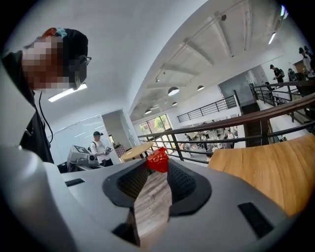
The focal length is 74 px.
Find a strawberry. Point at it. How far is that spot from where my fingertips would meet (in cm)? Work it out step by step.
Where the fingertips would meet: pixel (153, 160), depth ≈ 10.7 cm
Strawberry: pixel (158, 159), depth ≈ 9.4 cm
Forward = object depth - fingertip depth = 9.4 - 10.7 = -1.3 cm
Right of the fingertips ≈ 0.8 cm
Down from the fingertips ≈ -0.8 cm
Total distance = sqrt(forward^2 + right^2 + down^2) = sqrt((-1.3)^2 + 0.8^2 + (-0.8)^2) = 1.7 cm
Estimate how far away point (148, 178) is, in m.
1.229
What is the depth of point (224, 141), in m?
0.527
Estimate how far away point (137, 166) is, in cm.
6.8
